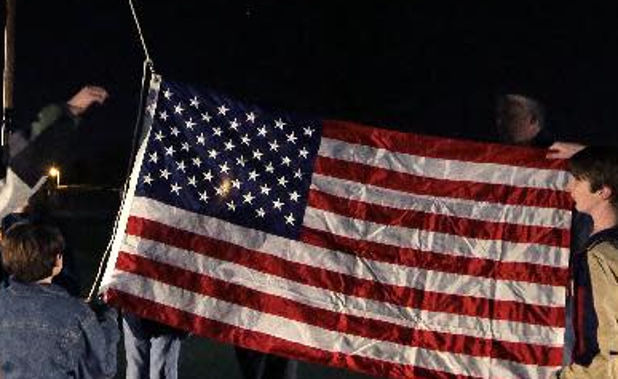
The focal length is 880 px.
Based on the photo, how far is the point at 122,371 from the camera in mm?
8394

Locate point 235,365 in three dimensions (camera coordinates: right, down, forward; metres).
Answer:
(-0.70, 1.67, 8.33)

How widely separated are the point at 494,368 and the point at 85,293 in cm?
1112

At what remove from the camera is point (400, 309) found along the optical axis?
415 cm

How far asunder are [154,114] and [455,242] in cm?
153

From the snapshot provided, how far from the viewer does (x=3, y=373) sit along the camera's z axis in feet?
9.29

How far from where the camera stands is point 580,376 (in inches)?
118

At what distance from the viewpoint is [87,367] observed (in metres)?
2.90

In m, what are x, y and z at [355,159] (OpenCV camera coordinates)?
(0.21, -0.14, 4.37)

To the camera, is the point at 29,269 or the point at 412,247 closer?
the point at 29,269

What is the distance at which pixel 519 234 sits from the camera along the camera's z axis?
13.7 ft

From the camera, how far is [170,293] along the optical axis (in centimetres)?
400

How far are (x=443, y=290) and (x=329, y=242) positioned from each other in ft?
1.81

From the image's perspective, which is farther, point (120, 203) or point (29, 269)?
point (120, 203)

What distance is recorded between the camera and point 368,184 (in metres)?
4.34

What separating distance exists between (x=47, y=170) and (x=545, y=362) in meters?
2.29

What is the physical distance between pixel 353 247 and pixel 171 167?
0.94 metres

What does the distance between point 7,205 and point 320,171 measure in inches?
64.3

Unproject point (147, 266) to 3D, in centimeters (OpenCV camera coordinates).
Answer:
(-74, 35, 400)

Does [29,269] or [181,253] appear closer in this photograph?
[29,269]

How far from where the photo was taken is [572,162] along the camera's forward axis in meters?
3.20
